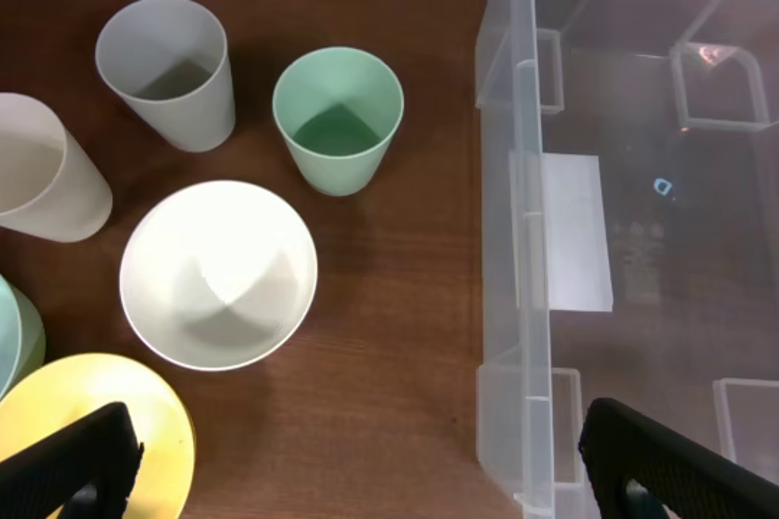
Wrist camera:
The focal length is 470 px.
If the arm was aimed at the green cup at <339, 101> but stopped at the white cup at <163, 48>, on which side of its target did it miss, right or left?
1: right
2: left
2
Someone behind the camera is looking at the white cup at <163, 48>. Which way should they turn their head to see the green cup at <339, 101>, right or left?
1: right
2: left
1
